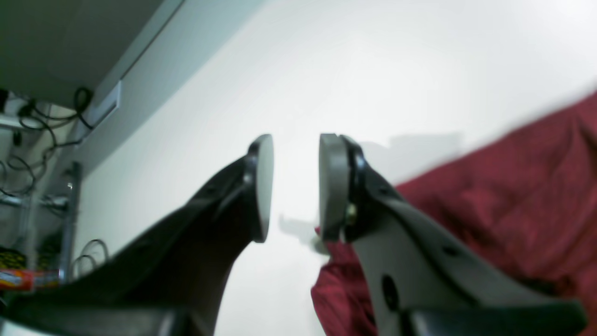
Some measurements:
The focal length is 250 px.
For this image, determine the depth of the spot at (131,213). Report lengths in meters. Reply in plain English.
Somewhere near 0.389 m.
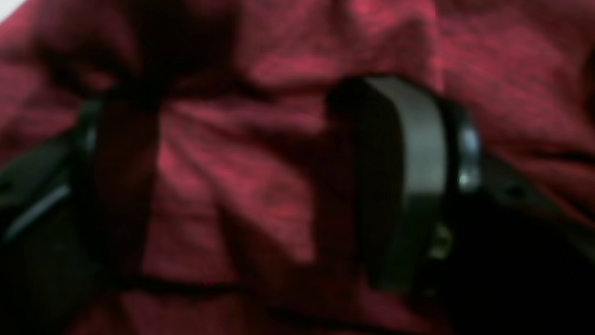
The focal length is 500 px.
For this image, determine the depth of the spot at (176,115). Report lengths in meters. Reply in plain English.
Somewhere near 0.114 m.
